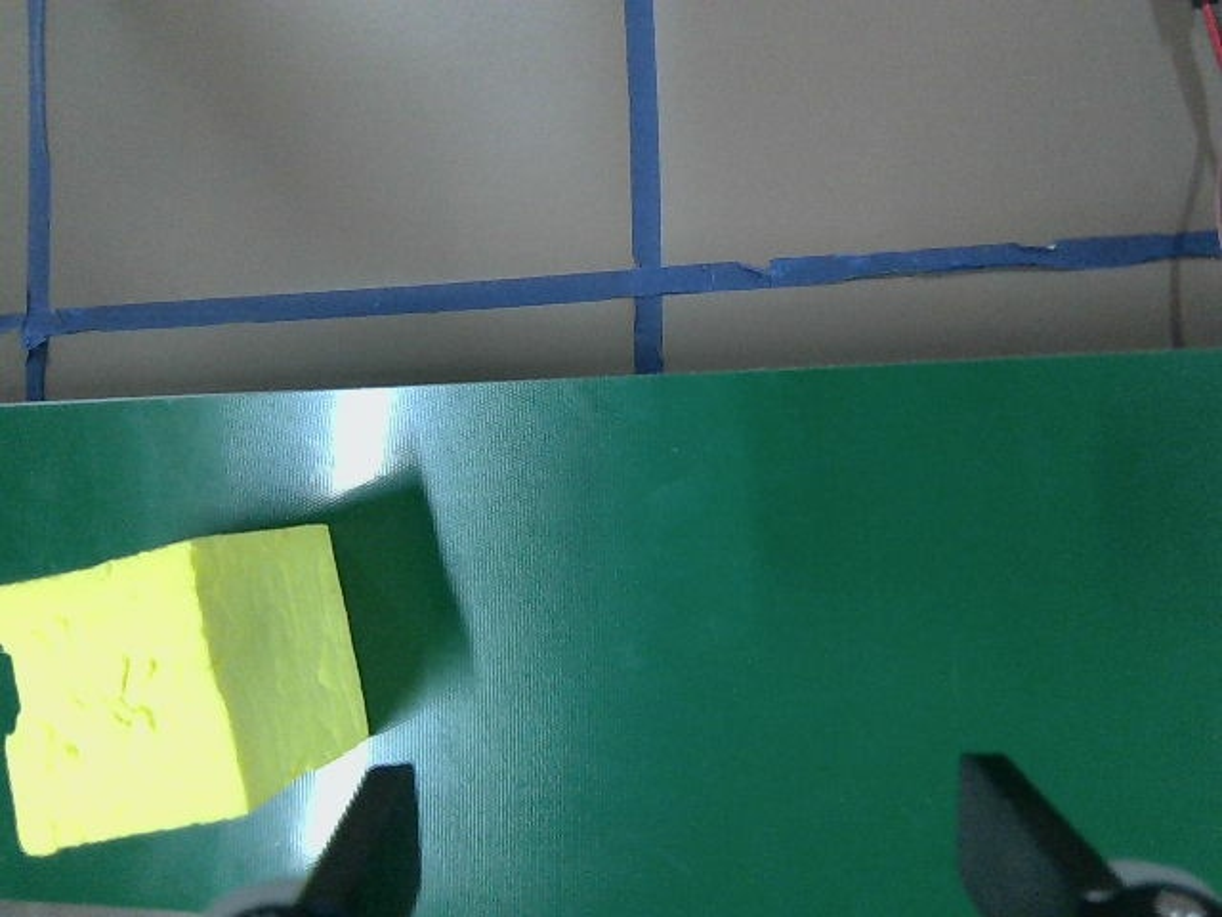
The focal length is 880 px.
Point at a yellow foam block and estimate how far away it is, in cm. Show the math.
Pixel: (184, 669)
Edges: (148, 552), (201, 822)
Size in the image = √((201 - 148)² + (822 - 552)²) = 275 px
Real size ≈ 6.2 cm
Distance = focal length · real size / size in the image = 880 · 6.2 / 275 = 19.8 cm
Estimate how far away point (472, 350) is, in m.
0.317
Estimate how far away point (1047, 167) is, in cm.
28.3
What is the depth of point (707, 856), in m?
0.231
